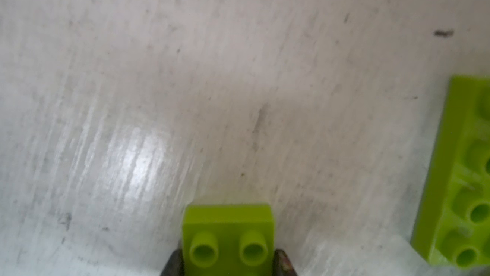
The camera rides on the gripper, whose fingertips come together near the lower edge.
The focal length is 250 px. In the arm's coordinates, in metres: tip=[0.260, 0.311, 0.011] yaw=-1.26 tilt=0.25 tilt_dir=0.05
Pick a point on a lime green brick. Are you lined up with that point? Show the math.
Lime green brick: pixel (228, 228)
Where the gripper would land: (231, 267)
Gap right in the picture: about -0.001 m
Gap up in the picture: about 0.019 m
Picture right, in the arm's axes = (cos(yaw), sin(yaw)) = (cos(-1.26), sin(-1.26)) = (0.306, -0.952)
Picture up, in the arm's axes = (-sin(yaw), cos(yaw)) = (0.952, 0.306)
Move = gap right * picture right + gap up * picture up = -0.001 * (0.306, -0.952) + 0.019 * (0.952, 0.306) = (0.018, 0.007) m
Target = tip + move = (0.260, 0.311) + (0.018, 0.007) = (0.278, 0.318) m
Length of the move = sqrt(0.018^2 + 0.007^2) = 0.019 m
Lined up (within 0.02 m)? 0.019 < 0.02, so yes
